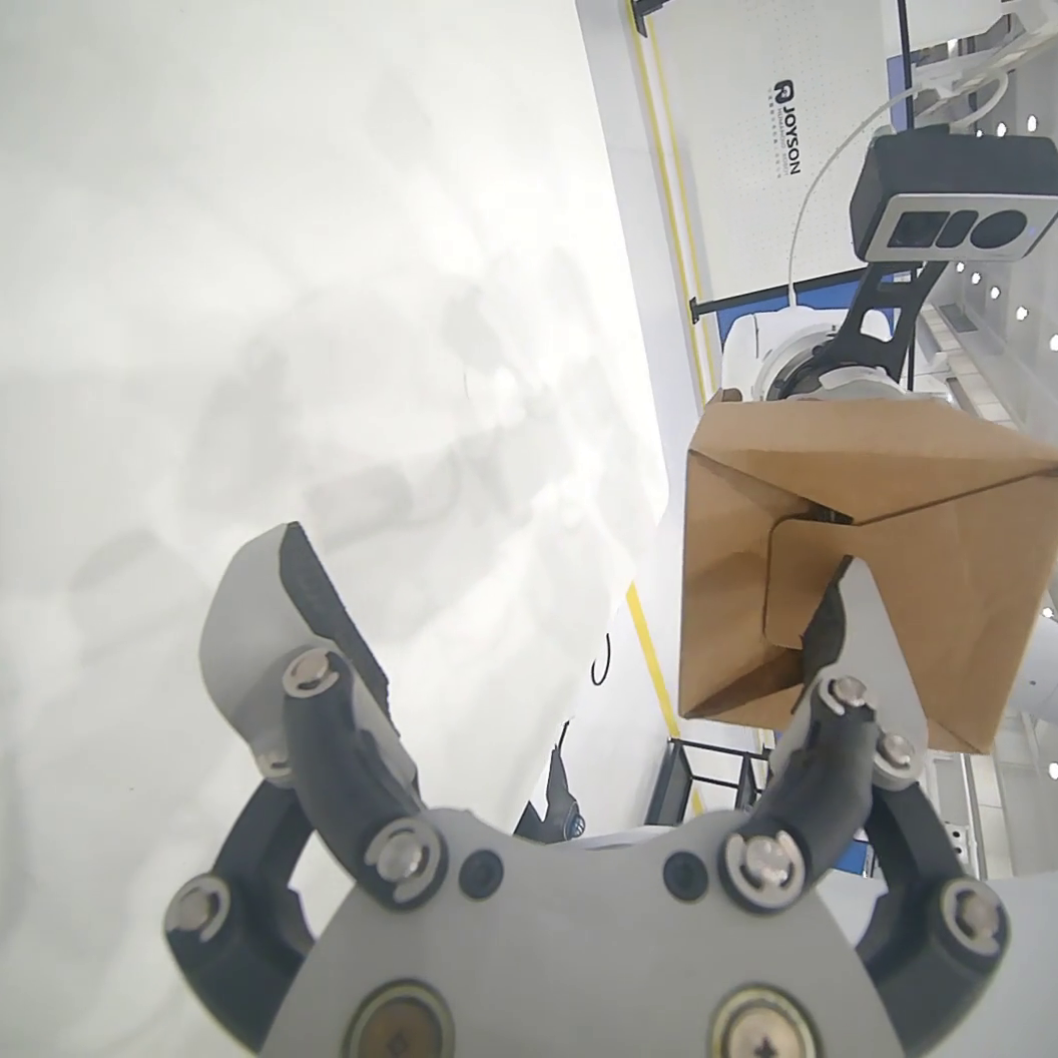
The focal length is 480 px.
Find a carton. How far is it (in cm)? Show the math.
Location: (927, 522)
Edge pixels: (685, 538), (1047, 584)
Span in pixels = √((1047 - 685)² + (584 - 538)²) = 365 px
Real span ≈ 8.7 cm
Distance from the camera = focal length · real span / span in pixels = 480 · 8.7 / 365 = 11.4 cm
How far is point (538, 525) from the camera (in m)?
0.39
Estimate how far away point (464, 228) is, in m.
0.30
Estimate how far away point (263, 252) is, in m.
0.19
